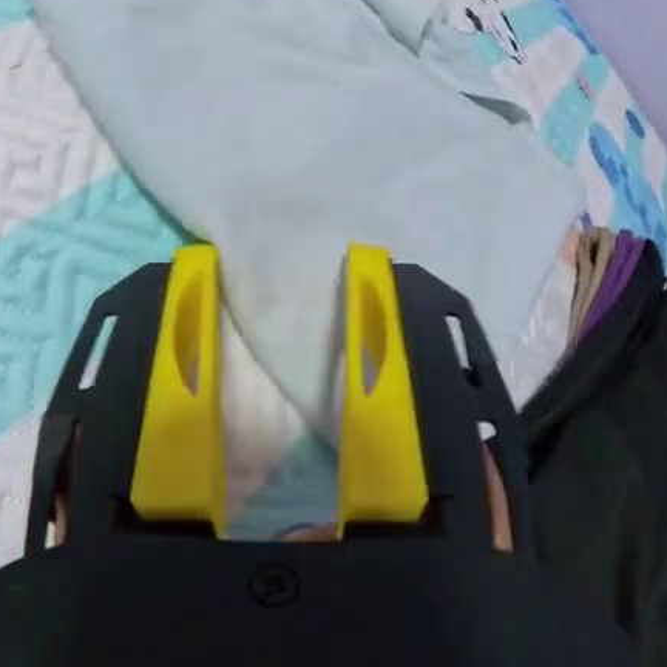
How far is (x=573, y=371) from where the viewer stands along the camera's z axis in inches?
10.50

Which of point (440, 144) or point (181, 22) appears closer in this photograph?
point (181, 22)

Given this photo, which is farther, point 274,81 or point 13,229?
point 274,81

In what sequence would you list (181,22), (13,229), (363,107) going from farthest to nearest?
1. (363,107)
2. (181,22)
3. (13,229)

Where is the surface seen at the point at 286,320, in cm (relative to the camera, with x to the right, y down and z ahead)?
(-2.3, -0.6, 21.3)

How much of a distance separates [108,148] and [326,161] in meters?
0.12

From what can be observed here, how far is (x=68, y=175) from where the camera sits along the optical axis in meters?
0.17

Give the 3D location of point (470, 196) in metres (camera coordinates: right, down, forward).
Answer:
(0.100, -0.095, 0.296)

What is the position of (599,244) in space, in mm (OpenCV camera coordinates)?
(256, -74, 370)

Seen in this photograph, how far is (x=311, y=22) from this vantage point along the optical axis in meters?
0.26

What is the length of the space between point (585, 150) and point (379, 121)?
15.43 inches

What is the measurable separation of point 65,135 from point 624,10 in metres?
1.10

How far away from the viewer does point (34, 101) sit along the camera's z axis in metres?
0.17

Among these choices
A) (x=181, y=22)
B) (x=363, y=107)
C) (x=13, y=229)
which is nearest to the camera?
(x=13, y=229)

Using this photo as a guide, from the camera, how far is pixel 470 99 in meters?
0.34

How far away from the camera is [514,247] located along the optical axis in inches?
12.13

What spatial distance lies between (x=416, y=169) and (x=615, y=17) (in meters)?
0.91

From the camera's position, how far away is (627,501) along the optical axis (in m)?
0.24

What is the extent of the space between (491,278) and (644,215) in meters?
0.47

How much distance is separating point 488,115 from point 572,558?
0.34 metres

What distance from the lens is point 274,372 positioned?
0.691ft

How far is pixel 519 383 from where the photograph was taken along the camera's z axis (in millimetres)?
286

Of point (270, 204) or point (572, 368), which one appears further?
point (572, 368)
